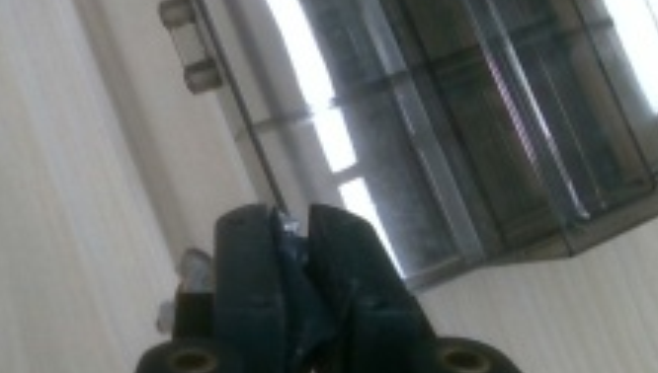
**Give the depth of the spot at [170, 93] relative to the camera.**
From where the picture was taken, the spot at [170, 93] is about 30.0 centimeters away.

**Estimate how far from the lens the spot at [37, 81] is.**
The spot at [37, 81] has a depth from the camera of 28.1 centimeters.

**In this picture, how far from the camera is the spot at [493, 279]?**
From the lens, the spot at [493, 279] is about 33.6 centimeters away.

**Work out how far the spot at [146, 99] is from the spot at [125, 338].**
The spot at [146, 99] and the spot at [125, 338] sit about 11.1 centimeters from each other.

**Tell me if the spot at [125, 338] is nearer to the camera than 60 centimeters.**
Yes.

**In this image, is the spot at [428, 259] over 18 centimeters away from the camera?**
Yes.

